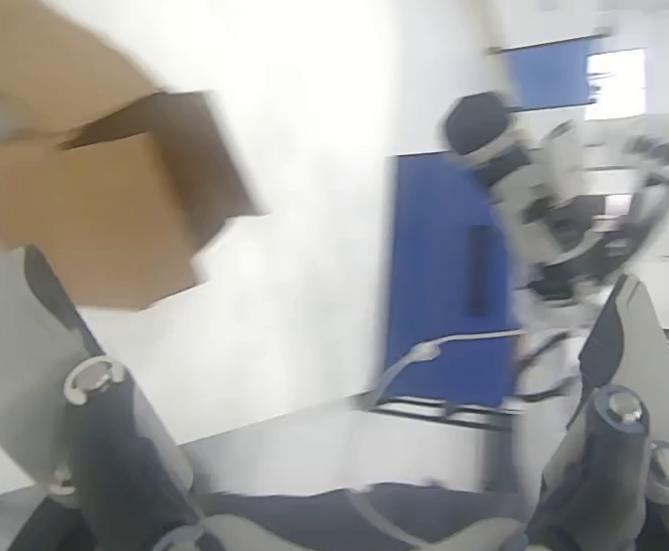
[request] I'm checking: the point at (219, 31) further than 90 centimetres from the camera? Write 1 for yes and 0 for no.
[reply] 0
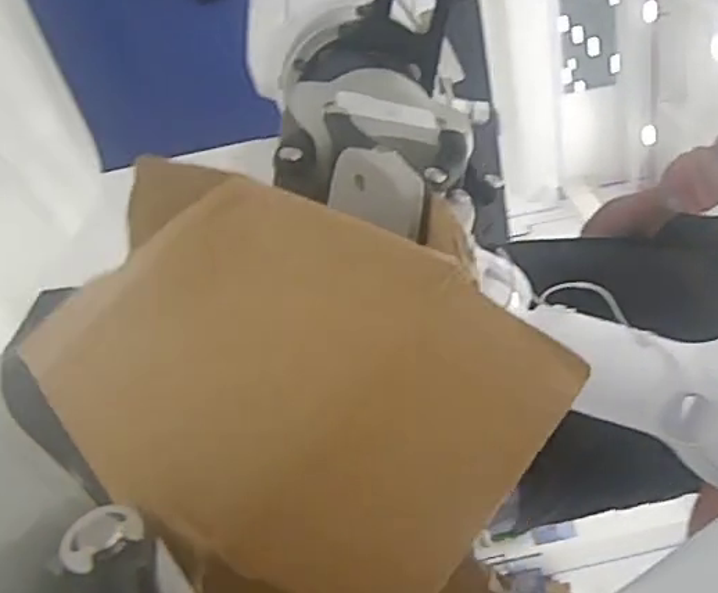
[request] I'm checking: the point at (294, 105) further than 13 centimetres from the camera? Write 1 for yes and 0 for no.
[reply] 1
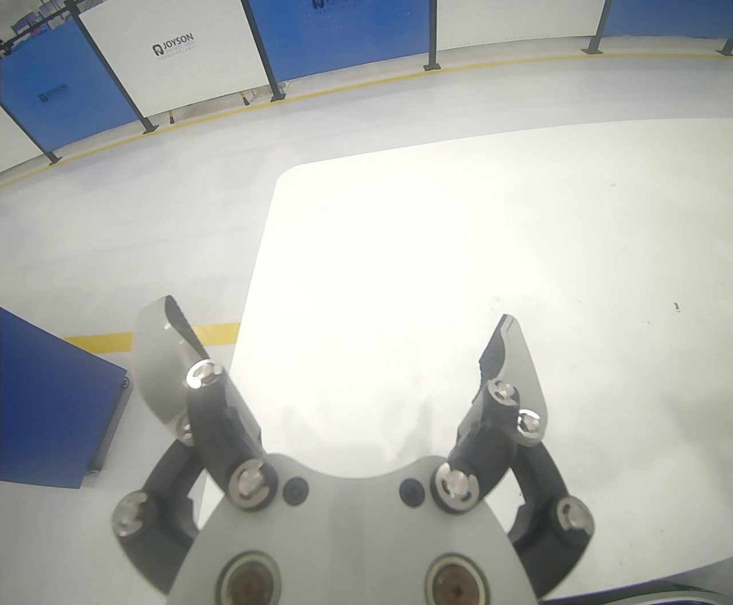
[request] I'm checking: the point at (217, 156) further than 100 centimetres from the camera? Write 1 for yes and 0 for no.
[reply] 1
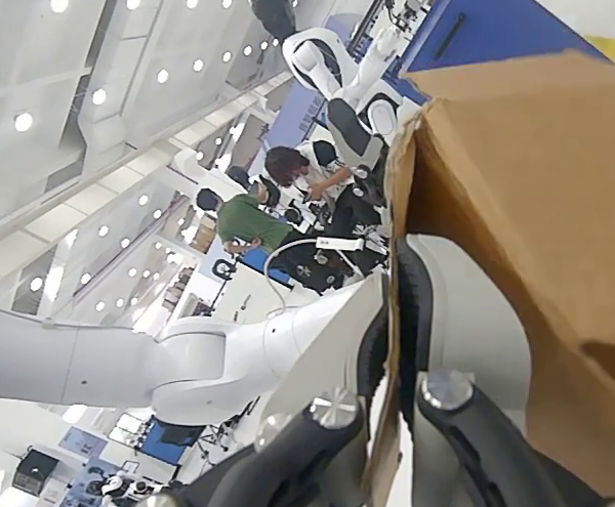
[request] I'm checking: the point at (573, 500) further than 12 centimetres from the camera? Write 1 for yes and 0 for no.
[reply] 0
